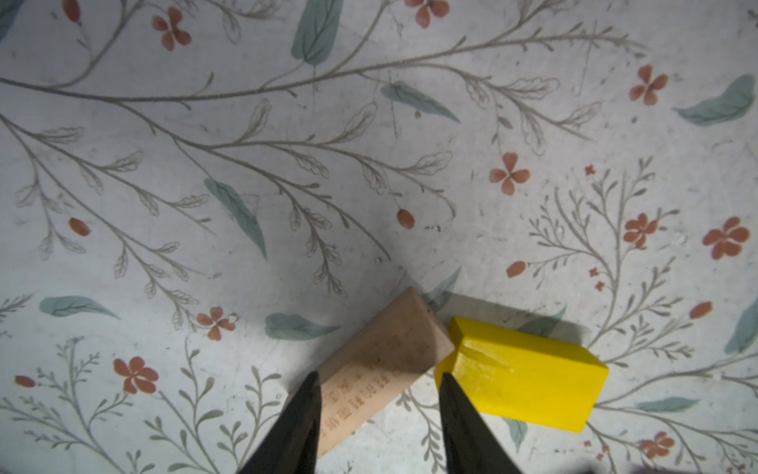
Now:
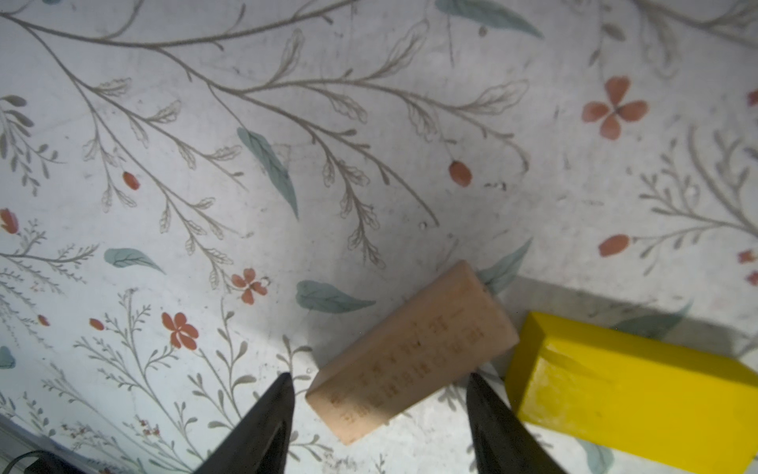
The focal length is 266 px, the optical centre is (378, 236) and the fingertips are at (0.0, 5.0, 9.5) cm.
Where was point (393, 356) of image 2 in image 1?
[358, 373]
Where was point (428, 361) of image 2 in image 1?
[388, 373]
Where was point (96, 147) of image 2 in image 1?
[34, 193]
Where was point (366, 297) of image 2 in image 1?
[331, 323]
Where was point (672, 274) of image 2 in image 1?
[553, 287]
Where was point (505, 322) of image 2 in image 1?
[444, 334]
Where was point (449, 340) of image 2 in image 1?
[403, 353]
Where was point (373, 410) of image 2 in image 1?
[342, 423]
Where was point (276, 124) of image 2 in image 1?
[244, 176]
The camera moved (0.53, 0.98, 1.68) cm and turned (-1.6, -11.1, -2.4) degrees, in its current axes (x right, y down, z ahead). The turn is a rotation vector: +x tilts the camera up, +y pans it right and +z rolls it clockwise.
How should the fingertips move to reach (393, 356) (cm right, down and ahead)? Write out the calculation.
Same point in image 1: (358, 373)
Lens distortion: small, but non-square pixels can throw off triangulation
Depth by eye ≈ 8.7 cm
Right of the camera ≈ 0.5 cm
Down from the camera ≈ 3.7 cm
Offset = (right, down, depth) - fingertips = (0.5, 3.7, 8.7) - (0.0, 5.0, 9.5) = (0.5, -1.3, -0.8) cm
If I closed now, would that point be between the fingertips? maybe
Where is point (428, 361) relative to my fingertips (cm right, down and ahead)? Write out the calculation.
Same point in image 1: (388, 373)
Lens distortion: small
With the camera's turn undone = (388, 373) rotated by (1.6, 11.1, 2.4) degrees = (434, 368)
Parallax in y = 368 - 361 = 7 px, too small to triangulate
Depth by eye ≈ 8.6 cm
Right of the camera ≈ 1.6 cm
Down from the camera ≈ 3.8 cm
Offset = (right, down, depth) - fingertips = (1.6, 3.8, 8.6) - (0.0, 5.0, 9.5) = (1.6, -1.2, -0.9) cm
If I closed now, would that point be between the fingertips? maybe
